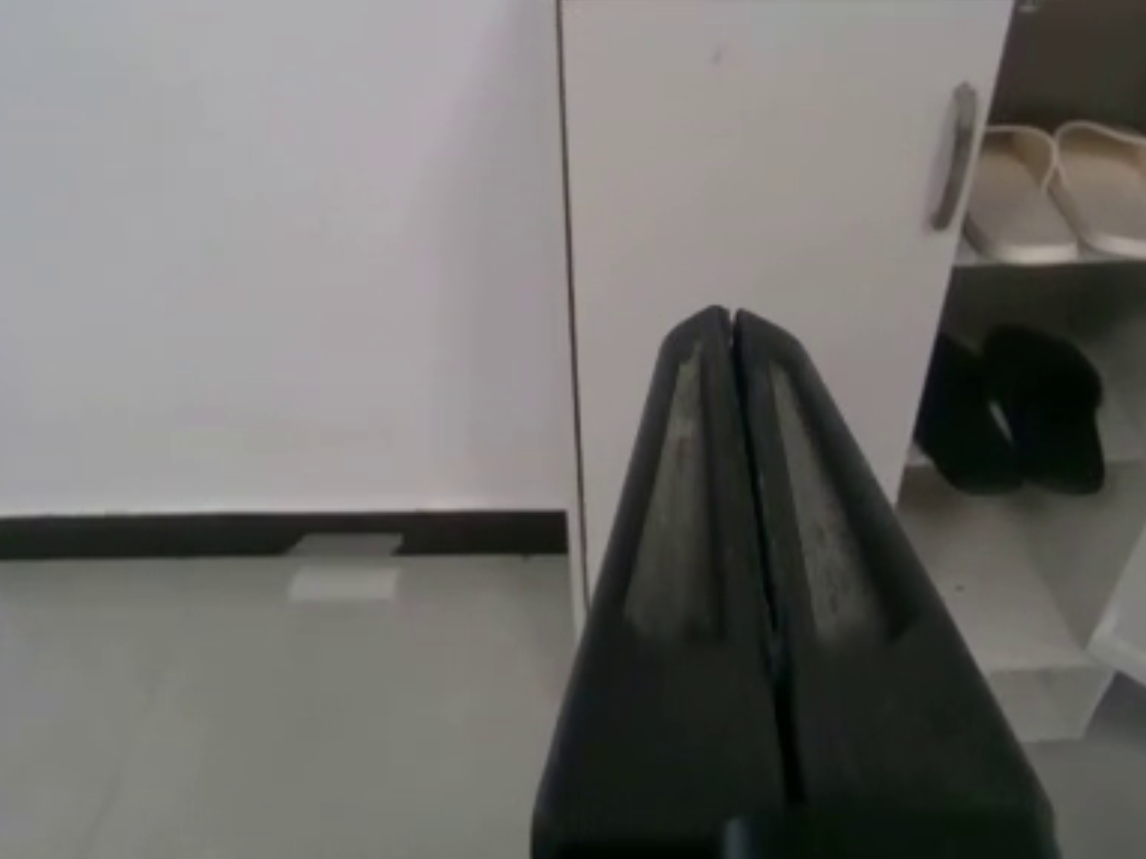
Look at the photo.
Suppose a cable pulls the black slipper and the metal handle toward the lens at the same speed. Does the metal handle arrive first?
yes
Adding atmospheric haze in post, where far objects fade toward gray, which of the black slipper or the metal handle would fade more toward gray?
the black slipper
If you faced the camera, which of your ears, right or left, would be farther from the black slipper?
right
